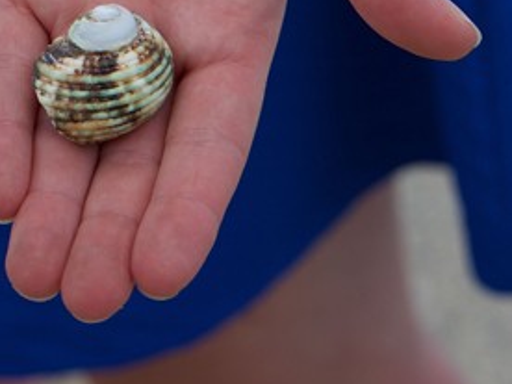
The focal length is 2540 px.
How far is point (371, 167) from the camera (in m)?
0.743
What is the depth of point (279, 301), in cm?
73.6
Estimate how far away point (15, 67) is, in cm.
62.4
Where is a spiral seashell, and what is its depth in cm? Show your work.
Pixel: (104, 75)
Opposite edges: (52, 121), (154, 30)
Size in pixels = sqrt((154 - 52)^2 + (121 - 30)^2) = 137 px
Real size ≈ 3.4 cm
Distance = focal length * real size / size in pixels = 2540 * 3.4 / 137 = 63.0 cm
